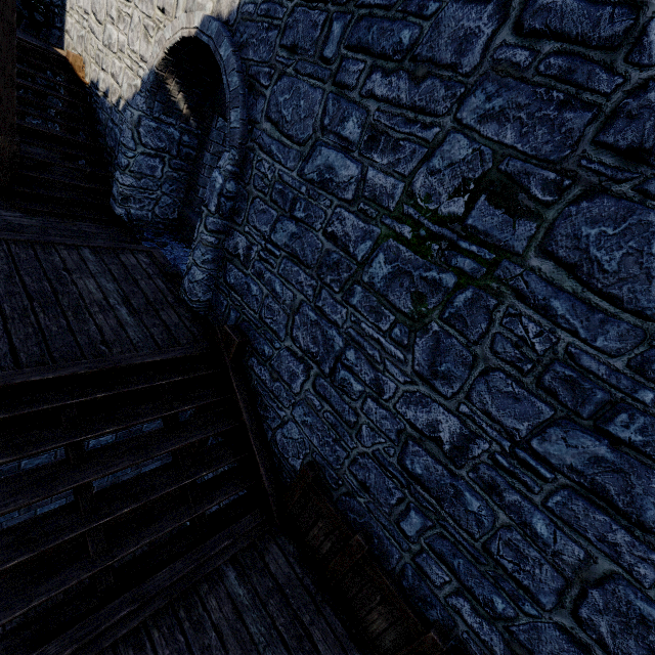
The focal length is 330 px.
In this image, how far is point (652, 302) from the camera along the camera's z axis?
80.8 inches

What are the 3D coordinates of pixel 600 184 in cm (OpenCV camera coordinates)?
(180, -94, 216)

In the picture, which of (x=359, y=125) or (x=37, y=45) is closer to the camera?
(x=359, y=125)

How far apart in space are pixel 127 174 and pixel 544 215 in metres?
7.16

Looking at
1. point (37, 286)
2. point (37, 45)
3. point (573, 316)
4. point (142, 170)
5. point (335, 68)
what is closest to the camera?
point (573, 316)

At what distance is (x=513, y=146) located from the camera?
2449mm

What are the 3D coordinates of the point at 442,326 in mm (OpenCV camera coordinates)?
(1023, -5, 2910)

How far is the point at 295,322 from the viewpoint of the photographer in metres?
4.08

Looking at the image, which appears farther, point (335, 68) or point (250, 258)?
point (250, 258)

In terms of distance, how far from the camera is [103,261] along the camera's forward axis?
18.0 ft

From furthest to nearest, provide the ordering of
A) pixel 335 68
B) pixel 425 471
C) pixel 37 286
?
pixel 37 286
pixel 335 68
pixel 425 471

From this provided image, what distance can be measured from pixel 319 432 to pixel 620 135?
3.70 metres

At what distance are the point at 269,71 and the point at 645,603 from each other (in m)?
5.99

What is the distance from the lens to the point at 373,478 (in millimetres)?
3545

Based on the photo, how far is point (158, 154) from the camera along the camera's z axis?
6.52 m

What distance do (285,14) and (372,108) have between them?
182 cm

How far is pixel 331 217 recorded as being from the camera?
141 inches

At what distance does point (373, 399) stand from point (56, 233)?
6113 mm

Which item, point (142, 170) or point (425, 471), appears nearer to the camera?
point (425, 471)

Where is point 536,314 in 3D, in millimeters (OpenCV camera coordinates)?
(1565, -96, 2449)

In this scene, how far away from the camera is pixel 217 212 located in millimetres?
4598

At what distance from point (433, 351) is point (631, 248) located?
4.96ft

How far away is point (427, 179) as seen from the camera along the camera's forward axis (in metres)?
2.88
